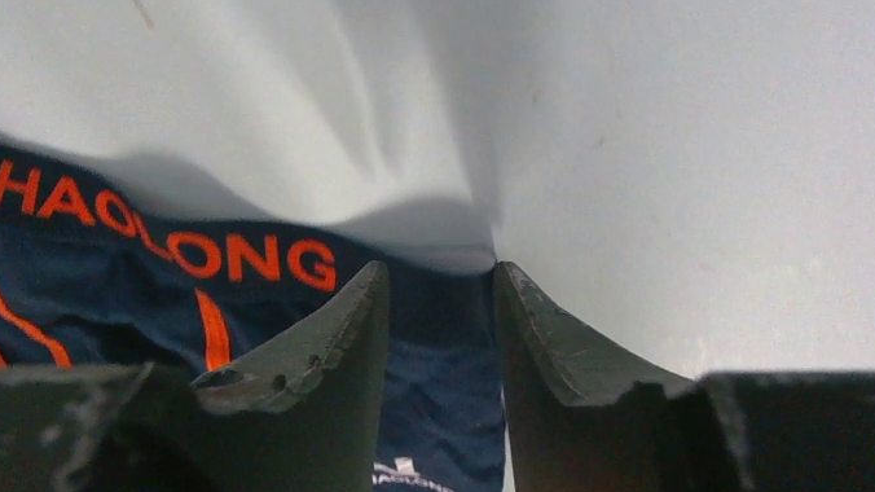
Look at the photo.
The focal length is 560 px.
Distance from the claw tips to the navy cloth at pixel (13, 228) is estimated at 6.7 inches.
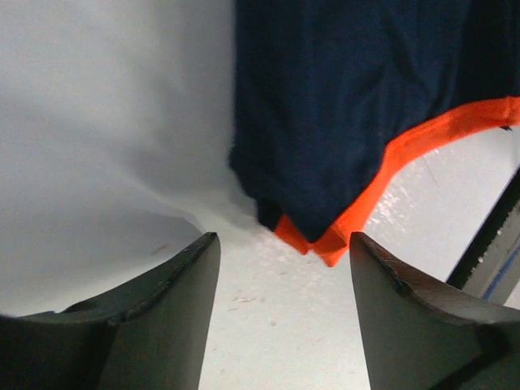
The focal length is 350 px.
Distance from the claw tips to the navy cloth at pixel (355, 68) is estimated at 3.3 inches.
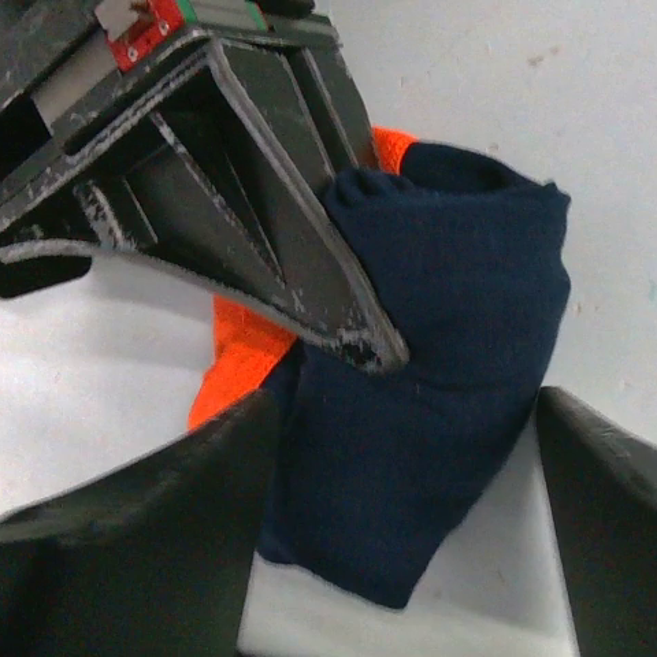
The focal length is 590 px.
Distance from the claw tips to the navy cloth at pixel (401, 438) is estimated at 0.4 inches.
